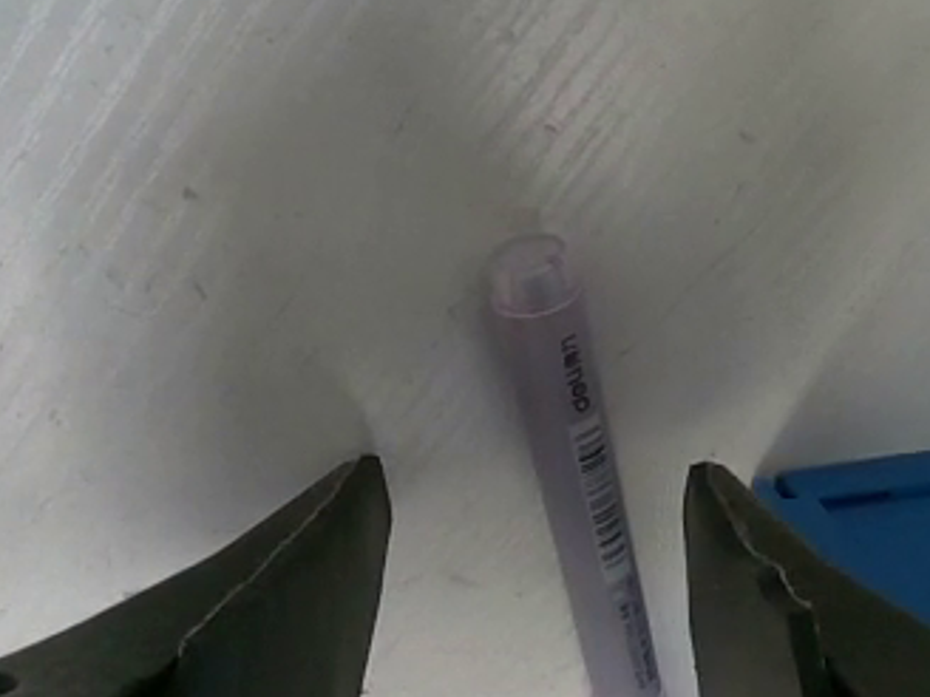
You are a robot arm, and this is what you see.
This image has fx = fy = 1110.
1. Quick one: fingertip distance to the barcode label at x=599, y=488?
The gap from the gripper tips to the barcode label at x=599, y=488 is around 1.1 centimetres.
